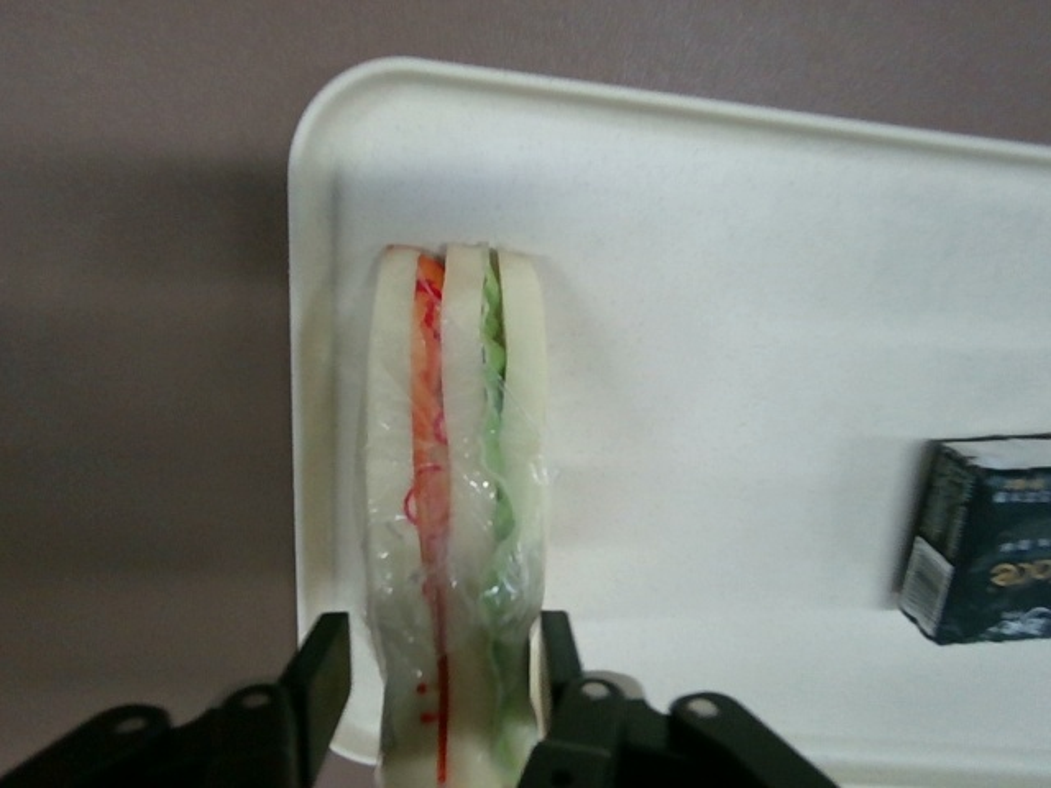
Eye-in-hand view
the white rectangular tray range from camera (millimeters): 217
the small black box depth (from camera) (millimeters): 230
